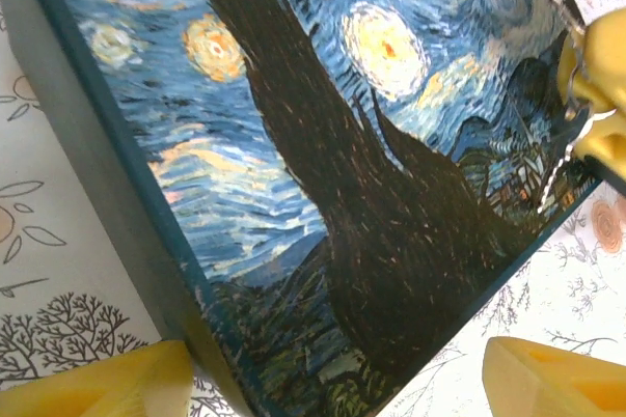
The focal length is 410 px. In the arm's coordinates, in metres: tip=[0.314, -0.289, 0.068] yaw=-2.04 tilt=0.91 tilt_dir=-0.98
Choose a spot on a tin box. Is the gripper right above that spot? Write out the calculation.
Tin box: pixel (337, 167)
Going straight down, the gripper lands at: (338, 356)
Gap right in the picture ≈ -0.015 m
Gap up in the picture ≈ 0.035 m
Picture right, in the arm's axes = (cos(yaw), sin(yaw)) = (cos(-2.04), sin(-2.04)) = (-0.452, -0.892)
Picture up, in the arm's axes = (-sin(yaw), cos(yaw)) = (0.892, -0.452)
Move = gap right × picture right + gap up × picture up = -0.015 × (-0.452, -0.892) + 0.035 × (0.892, -0.452) = (0.038, -0.002) m
Target = tip + move = (0.314, -0.289) + (0.038, -0.002) = (0.352, -0.291) m
Length of the move = √(0.038² + (-0.002)²) = 0.038 m
Lined up (within 0.02 m)? 0.038 ≥ 0.02, so no
